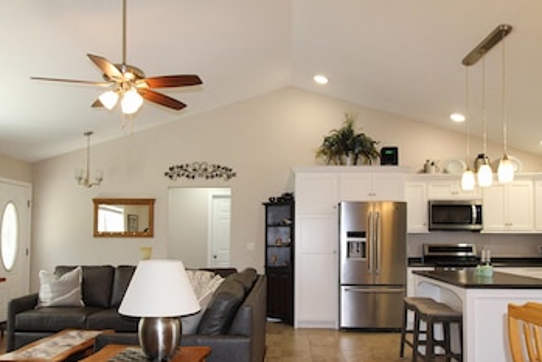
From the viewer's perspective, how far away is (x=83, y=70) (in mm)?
4341

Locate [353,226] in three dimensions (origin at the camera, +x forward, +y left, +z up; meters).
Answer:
(5.58, -1.06, -0.61)

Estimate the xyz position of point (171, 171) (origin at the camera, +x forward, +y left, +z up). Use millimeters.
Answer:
(6803, 1560, 114)

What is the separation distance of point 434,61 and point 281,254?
10.5ft

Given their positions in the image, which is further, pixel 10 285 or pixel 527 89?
pixel 10 285

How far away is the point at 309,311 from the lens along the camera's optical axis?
221 inches

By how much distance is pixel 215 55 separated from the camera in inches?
199

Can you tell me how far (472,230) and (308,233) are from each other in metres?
2.26

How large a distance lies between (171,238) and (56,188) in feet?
6.40

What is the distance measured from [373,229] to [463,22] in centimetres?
262

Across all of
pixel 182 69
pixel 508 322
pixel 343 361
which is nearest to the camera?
pixel 508 322

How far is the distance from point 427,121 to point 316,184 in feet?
6.80

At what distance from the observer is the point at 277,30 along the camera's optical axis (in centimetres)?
492

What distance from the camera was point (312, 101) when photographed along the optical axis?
6873 millimetres

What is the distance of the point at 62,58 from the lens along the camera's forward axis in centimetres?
407

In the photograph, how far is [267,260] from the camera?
20.7ft

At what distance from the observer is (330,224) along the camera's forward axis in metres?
5.79

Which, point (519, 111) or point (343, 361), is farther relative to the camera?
point (519, 111)

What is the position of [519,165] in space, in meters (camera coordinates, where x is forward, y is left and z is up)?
(6.13, -3.45, 0.18)

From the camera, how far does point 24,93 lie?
4536 millimetres

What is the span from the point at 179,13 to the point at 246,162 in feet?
10.1

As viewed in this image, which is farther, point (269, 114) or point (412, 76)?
point (269, 114)

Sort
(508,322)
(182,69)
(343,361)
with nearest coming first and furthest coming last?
(508,322), (343,361), (182,69)
